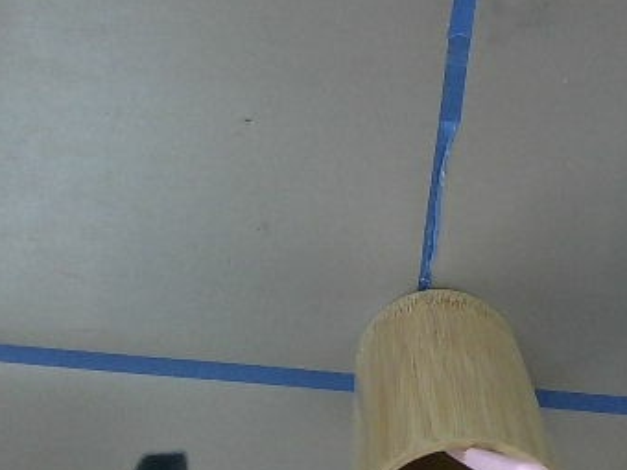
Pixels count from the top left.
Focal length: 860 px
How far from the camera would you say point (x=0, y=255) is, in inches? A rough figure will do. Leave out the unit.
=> 17
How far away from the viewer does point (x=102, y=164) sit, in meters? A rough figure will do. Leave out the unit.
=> 0.41
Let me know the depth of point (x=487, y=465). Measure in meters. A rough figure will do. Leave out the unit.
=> 0.32
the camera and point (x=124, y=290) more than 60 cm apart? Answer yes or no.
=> No.
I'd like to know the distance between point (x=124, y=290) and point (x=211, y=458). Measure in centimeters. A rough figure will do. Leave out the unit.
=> 10
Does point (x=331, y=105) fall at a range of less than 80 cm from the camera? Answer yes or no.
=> Yes.
